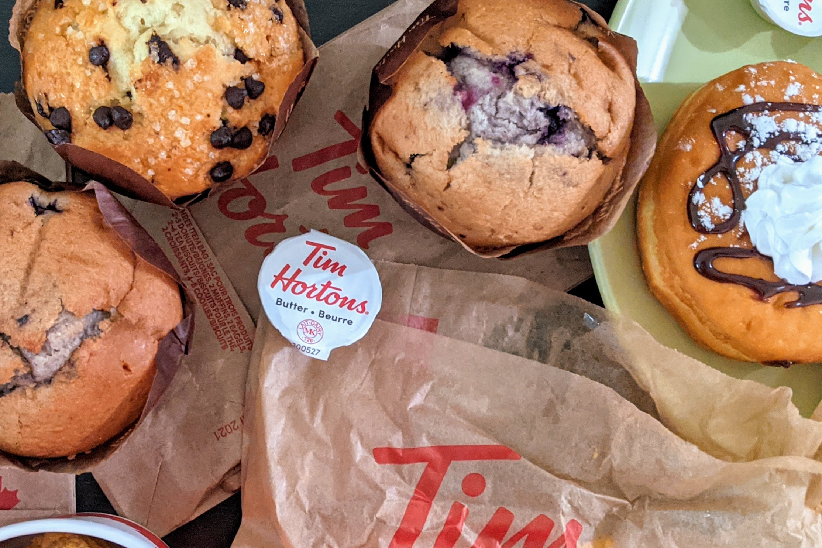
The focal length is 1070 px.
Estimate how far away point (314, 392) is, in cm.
32.7
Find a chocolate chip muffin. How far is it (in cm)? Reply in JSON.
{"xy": [164, 60], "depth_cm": 27.6}
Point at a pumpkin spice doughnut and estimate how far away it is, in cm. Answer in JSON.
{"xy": [780, 218], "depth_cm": 30.0}
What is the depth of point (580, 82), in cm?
28.1
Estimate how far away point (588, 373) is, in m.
0.327
